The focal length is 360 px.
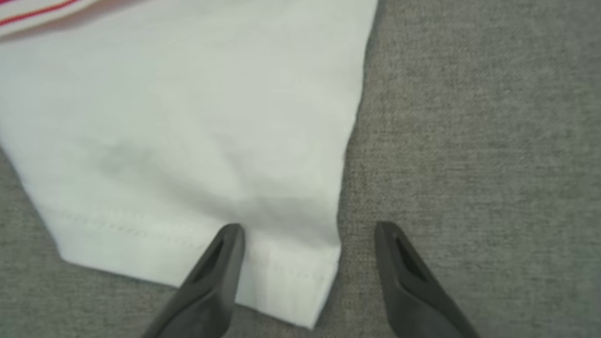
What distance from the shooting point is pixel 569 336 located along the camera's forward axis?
7.8cm

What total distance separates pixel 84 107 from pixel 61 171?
2.1 cm

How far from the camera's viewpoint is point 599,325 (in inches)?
3.05

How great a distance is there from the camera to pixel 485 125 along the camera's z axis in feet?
0.316

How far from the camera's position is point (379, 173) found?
9.7 cm

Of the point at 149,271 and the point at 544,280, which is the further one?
the point at 149,271

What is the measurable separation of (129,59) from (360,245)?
0.094 metres

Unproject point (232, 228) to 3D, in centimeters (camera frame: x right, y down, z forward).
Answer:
(-1.9, 1.7, 9.8)

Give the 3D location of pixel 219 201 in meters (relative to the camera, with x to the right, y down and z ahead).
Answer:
(-0.023, 0.009, 0.102)

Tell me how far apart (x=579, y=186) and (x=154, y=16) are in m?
0.134

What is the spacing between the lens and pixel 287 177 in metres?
0.098

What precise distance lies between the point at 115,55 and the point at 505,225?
126 millimetres

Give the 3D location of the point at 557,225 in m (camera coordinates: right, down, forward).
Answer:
(0.062, 0.013, 0.085)

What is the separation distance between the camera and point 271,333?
9.0cm

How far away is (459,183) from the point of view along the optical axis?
0.093m

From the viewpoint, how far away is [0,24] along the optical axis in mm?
120

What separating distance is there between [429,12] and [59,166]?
0.398ft

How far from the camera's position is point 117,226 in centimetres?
10.6

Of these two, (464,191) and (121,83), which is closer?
(464,191)

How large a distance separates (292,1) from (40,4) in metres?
0.085
